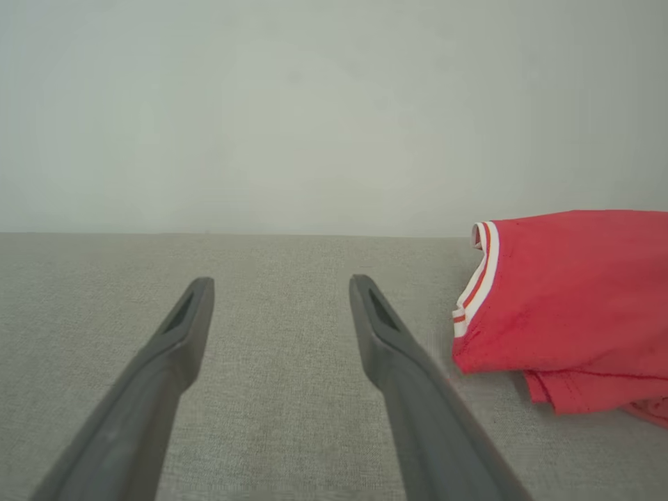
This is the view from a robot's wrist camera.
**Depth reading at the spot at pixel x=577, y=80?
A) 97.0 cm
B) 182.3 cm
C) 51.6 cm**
C) 51.6 cm

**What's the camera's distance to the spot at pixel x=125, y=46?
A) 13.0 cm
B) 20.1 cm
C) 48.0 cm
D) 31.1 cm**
C) 48.0 cm

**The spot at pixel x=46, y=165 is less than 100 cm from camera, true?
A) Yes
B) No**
A) Yes

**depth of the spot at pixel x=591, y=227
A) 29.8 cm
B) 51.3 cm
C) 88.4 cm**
A) 29.8 cm

